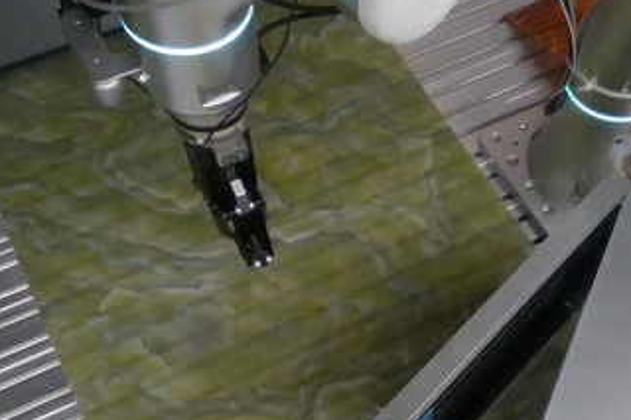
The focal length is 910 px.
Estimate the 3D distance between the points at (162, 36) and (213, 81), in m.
0.06
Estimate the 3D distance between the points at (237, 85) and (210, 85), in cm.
2.6
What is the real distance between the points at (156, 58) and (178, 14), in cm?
6.1
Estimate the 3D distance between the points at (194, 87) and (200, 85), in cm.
0.5
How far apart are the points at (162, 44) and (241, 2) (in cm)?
6.6
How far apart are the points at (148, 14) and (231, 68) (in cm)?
8.2
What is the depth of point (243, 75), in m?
0.73
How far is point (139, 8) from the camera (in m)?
0.65
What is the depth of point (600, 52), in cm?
101.4
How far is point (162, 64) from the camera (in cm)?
70.2
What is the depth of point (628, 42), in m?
0.98
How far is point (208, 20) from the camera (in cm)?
66.0
